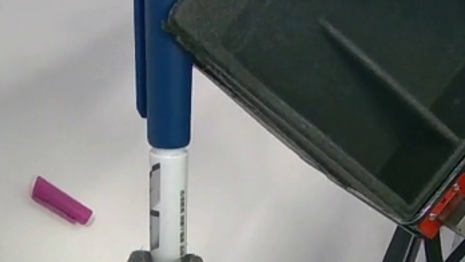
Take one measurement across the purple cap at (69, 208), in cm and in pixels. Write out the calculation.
Physical span ≈ 4.2 cm
Edges: (33, 185), (89, 222)
Span in pixels = √((89 − 33)² + (222 − 185)²) = 67 px
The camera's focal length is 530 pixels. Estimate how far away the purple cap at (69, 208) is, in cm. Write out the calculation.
Depth = focal length × physical span ÷ span in pixels = 530 × 4.2 ÷ 67 = 33.2 cm
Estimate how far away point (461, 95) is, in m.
0.134
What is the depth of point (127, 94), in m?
0.429
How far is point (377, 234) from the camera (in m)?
0.529
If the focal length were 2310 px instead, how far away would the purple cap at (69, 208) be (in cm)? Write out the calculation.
Depth = focal length × physical span ÷ span in pixels = 2310 × 4.2 ÷ 67 = 144.8 cm
